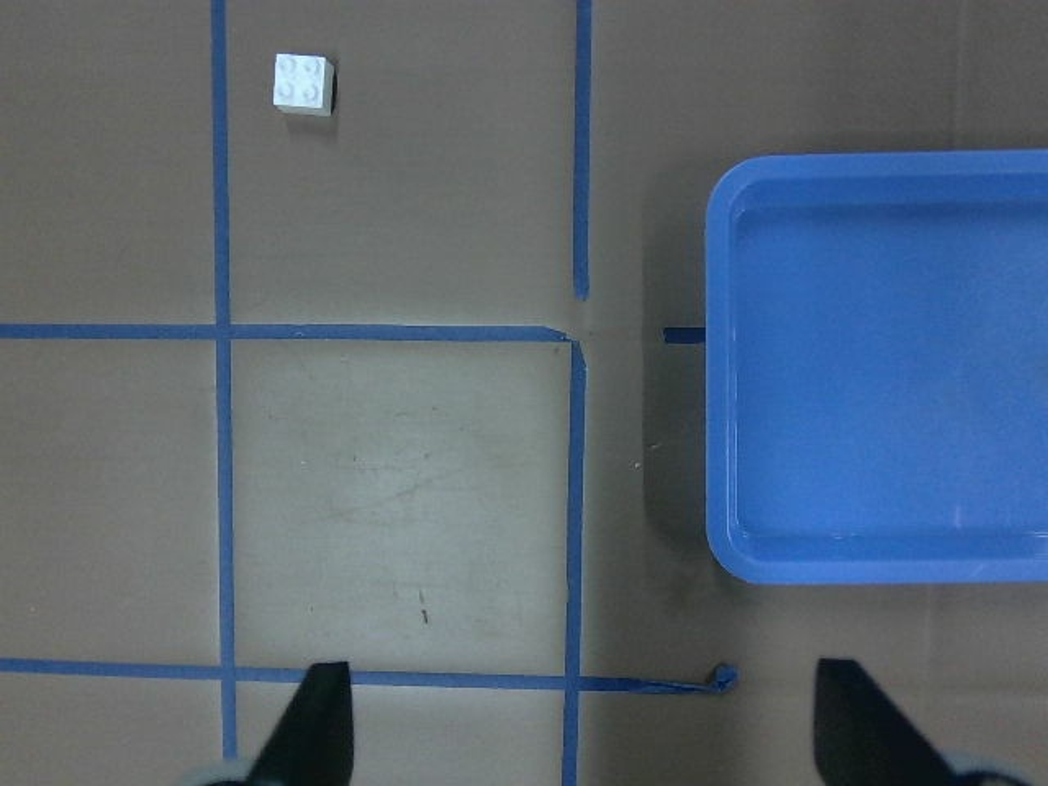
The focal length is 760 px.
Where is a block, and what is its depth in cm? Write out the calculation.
Location: (303, 77)
Edge pixels: (301, 114), (305, 54)
Size in pixels = sqrt((305 - 301)**2 + (114 - 54)**2) = 60 px
Actual size ~ 3.7 cm
Distance = focal length * actual size / size in pixels = 760 * 3.7 / 60 = 46.9 cm
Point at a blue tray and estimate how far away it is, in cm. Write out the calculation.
Location: (878, 282)
Edge pixels: (877, 154), (877, 582)
Size in pixels = 582 - 154 = 428 px
Actual size ~ 26.4 cm
Distance = focal length * actual size / size in pixels = 760 * 26.4 / 428 = 46.9 cm
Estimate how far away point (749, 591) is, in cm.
51.3
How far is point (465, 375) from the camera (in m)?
0.510
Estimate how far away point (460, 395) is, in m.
0.511
